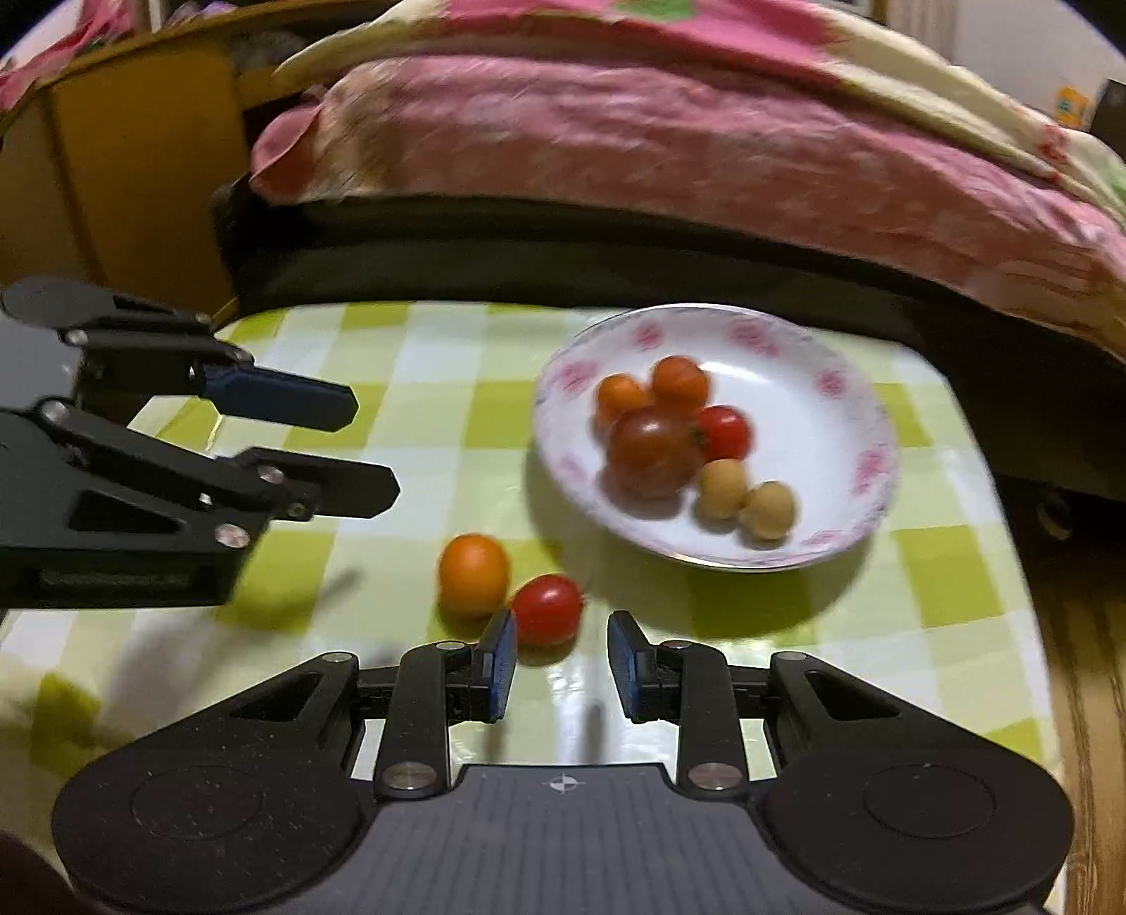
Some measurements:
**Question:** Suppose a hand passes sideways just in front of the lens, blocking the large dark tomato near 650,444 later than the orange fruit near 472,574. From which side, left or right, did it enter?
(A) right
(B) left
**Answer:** B

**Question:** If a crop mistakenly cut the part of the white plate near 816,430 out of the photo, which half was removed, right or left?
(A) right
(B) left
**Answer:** A

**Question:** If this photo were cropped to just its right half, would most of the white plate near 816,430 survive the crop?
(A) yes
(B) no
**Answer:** A

